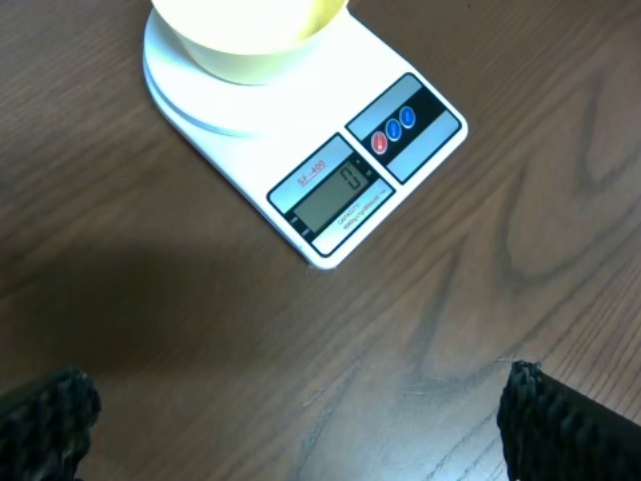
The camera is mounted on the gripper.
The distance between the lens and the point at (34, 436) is seventy-two millimetres.
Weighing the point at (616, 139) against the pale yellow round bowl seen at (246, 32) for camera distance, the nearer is the pale yellow round bowl seen at (246, 32).
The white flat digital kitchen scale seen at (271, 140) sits two hundred eighty-one millimetres from the camera.
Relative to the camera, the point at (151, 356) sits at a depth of two hundred fifty-three millimetres.
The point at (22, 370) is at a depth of two hundred forty-three millimetres.
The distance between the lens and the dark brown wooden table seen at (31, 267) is two hundred sixty-two millimetres.
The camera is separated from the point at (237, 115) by two hundred seventy-five millimetres.
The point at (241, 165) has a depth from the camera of two hundred seventy-four millimetres.
